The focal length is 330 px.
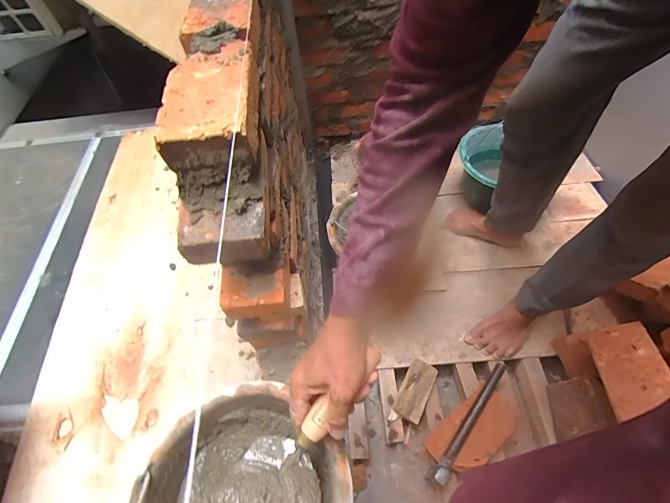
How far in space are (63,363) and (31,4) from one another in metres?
1.064

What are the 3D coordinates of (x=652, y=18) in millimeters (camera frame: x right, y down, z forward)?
(413, -303, 429)

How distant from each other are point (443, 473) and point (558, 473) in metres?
0.492

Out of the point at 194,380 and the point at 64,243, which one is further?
the point at 64,243

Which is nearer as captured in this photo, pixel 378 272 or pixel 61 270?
pixel 378 272

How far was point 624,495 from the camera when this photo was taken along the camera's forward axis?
0.181 meters

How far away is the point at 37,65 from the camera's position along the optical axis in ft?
4.152

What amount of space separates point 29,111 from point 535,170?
197.7 cm

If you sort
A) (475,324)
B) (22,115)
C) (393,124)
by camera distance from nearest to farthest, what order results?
(393,124), (475,324), (22,115)

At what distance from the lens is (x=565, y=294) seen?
2.203 feet

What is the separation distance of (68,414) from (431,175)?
847 millimetres

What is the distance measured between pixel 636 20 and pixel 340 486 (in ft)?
2.278

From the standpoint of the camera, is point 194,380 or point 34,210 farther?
point 34,210

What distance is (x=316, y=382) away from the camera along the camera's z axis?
0.336 m

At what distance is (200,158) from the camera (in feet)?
1.169

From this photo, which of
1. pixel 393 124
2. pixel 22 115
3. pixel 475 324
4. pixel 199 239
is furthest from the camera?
pixel 22 115

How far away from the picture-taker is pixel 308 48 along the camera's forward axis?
1.001m

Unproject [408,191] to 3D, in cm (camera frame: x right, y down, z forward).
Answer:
(6.9, -5.6, 30.8)

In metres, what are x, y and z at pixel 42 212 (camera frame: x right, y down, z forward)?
(-0.899, -0.119, 1.015)

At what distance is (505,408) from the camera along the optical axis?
70.6 cm

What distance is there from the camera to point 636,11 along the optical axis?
43.1 cm

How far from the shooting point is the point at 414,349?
0.835 m

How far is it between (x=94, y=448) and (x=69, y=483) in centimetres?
6.1
